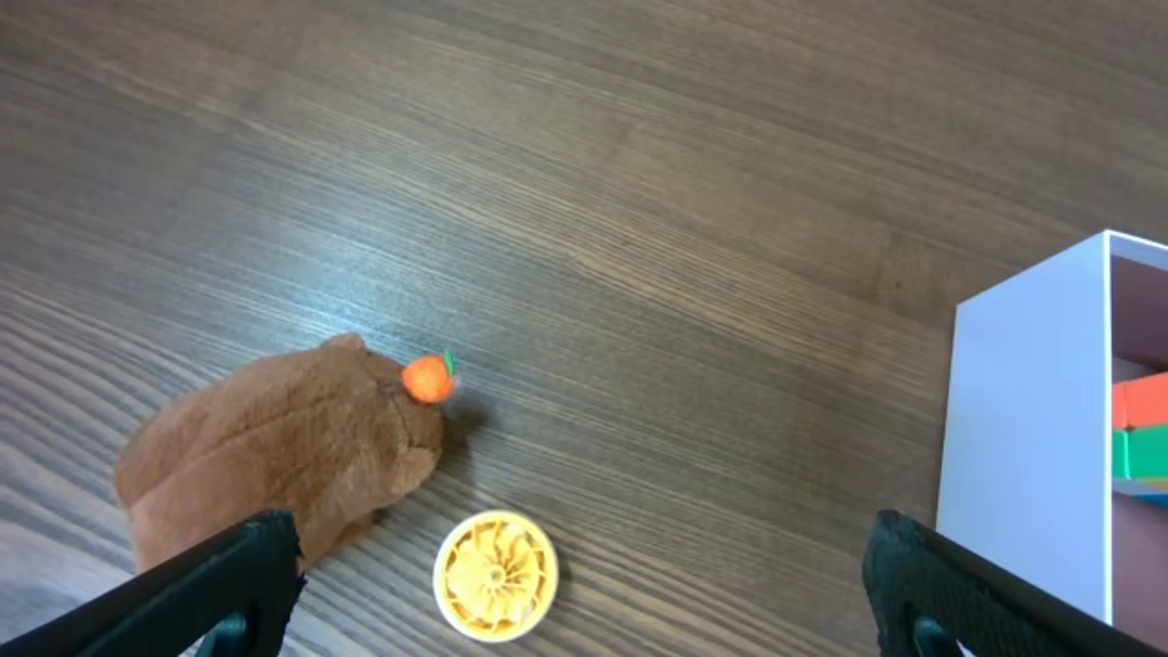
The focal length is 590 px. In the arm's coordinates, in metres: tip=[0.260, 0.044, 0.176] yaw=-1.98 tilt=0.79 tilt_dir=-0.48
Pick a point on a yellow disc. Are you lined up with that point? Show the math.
Yellow disc: pixel (497, 568)
Going straight down, the gripper lands at: (551, 537)
Gap right in the image ≈ -0.023 m
Gap up in the image ≈ -0.013 m
Image right, in the arm's axes = (cos(yaw), sin(yaw)) = (cos(-1.98), sin(-1.98)) = (-0.398, -0.917)
Image up, in the arm's axes = (-sin(yaw), cos(yaw)) = (0.917, -0.398)
Move = gap right * image right + gap up * image up = -0.023 * (-0.398, -0.917) + (-0.013) * (0.917, -0.398) = (-0.003, 0.026) m
Goal = tip + move = (0.260, 0.044) + (-0.003, 0.026) = (0.257, 0.070) m
Length of the move = sqrt((-0.003)^2 + 0.026^2) = 0.026 m
Lined up (within 0.02 m)? 0.026 >= 0.02, so no
